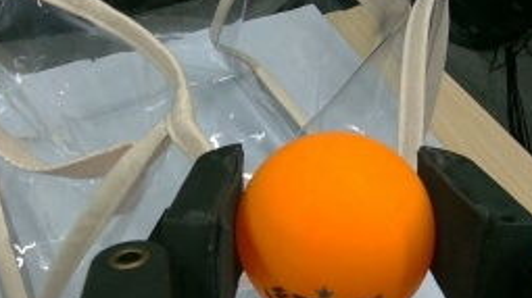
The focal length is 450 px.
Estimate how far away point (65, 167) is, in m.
0.188
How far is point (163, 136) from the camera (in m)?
0.155
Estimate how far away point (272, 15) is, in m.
0.497
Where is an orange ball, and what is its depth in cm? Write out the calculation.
Location: (332, 226)
Edge pixels: (238, 231), (432, 231)
Size in the image = 432 - 238 = 194 px
True size: about 3.7 cm
Distance = focal length * true size / size in the image = 450 * 3.7 / 194 = 8.6 cm
